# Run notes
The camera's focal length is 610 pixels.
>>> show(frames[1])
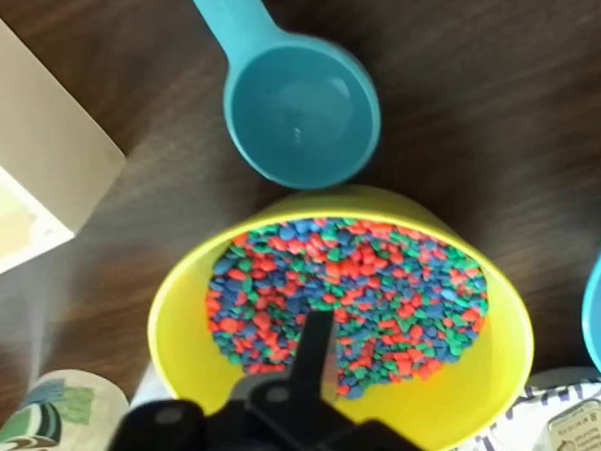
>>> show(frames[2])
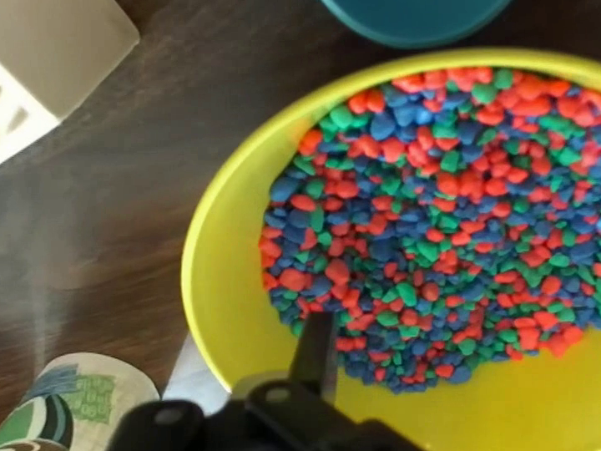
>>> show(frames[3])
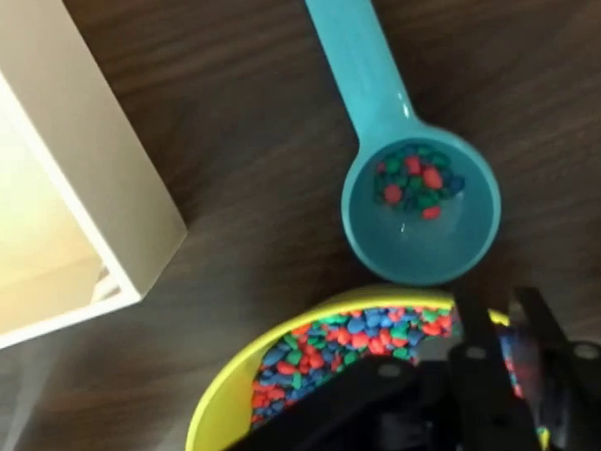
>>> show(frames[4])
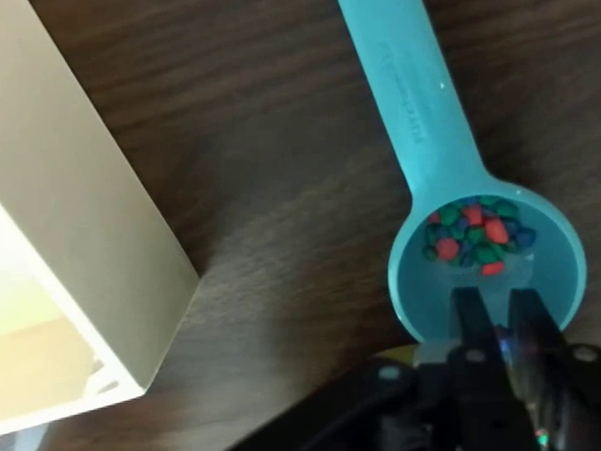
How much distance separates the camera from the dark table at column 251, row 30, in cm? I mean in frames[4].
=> ~19.3 cm
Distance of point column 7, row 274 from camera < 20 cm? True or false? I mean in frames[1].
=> false
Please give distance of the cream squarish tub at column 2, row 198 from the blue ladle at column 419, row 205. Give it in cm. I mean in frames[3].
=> ~18.1 cm
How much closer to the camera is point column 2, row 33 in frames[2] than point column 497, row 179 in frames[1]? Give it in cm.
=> 12.3 cm
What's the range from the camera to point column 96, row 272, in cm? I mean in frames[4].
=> ~18.6 cm
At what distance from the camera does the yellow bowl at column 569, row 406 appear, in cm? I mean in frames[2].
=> ~22.7 cm
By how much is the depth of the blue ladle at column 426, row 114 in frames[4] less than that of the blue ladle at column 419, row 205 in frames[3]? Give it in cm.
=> 8.9 cm
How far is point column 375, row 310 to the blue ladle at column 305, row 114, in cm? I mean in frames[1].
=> ~11.1 cm
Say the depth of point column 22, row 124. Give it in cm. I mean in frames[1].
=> ~26.0 cm
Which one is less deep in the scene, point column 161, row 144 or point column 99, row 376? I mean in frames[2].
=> point column 161, row 144
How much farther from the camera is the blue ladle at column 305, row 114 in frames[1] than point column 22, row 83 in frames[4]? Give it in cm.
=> 8.1 cm
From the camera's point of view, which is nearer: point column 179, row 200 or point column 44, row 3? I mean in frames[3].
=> point column 44, row 3
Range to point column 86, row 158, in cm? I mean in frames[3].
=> ~22.8 cm
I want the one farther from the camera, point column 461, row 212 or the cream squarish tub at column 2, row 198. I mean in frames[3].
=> the cream squarish tub at column 2, row 198
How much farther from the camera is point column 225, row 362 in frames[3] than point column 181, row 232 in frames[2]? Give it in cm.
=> 4.9 cm
